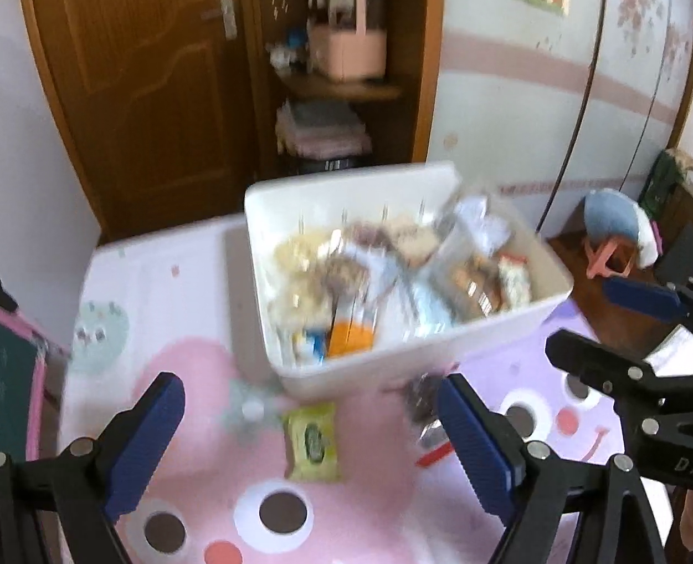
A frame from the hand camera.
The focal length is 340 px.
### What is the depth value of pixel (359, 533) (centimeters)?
Roughly 22.8 cm.

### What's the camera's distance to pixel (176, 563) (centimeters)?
Roughly 19.0 cm.

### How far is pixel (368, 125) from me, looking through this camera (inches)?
Roughly 43.9 in.

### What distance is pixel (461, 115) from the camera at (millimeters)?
Roughly 872 mm.

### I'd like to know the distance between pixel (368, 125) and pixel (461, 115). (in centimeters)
Roughly 36.4 cm.

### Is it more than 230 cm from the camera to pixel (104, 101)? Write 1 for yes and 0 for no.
0

